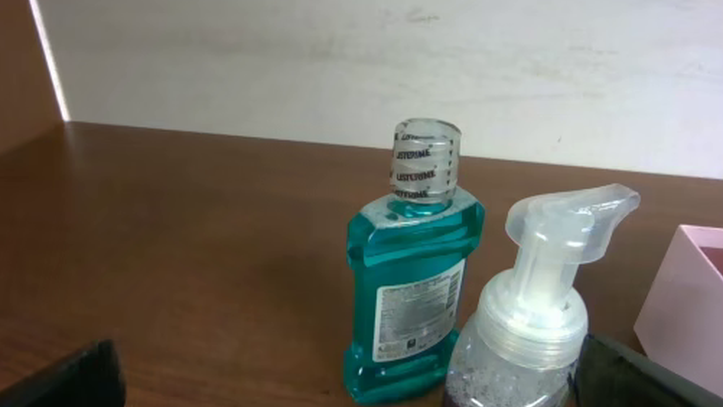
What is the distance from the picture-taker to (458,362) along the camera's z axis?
19.3 centimetres

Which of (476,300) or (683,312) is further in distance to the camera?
(476,300)

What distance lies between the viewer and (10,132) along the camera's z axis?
60.8cm

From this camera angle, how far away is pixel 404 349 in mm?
269

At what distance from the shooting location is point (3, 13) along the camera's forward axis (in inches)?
22.78

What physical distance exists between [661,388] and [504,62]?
1.778 ft

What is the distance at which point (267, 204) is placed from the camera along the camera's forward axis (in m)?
0.501

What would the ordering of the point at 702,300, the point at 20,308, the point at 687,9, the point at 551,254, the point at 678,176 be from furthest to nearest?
the point at 678,176
the point at 687,9
the point at 20,308
the point at 702,300
the point at 551,254

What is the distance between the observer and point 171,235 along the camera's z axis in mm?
444

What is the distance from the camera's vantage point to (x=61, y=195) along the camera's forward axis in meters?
0.505

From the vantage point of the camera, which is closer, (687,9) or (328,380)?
(328,380)

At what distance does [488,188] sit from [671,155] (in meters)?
0.242

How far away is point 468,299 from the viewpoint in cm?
37.8

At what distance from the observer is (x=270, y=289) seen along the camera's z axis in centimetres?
38.2

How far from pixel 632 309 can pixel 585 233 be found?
0.261m

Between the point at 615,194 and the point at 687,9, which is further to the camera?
the point at 687,9

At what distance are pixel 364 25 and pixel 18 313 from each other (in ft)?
1.493

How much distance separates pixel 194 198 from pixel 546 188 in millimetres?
401

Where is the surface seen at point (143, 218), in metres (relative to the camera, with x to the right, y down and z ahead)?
(-0.220, 0.015, 0.469)

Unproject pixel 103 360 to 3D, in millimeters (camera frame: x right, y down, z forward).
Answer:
(-49, 30, 88)

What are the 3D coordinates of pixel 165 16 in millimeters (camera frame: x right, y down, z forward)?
(-256, -244, 600)

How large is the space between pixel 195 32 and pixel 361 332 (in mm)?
501

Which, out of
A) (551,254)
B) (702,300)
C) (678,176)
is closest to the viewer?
(551,254)
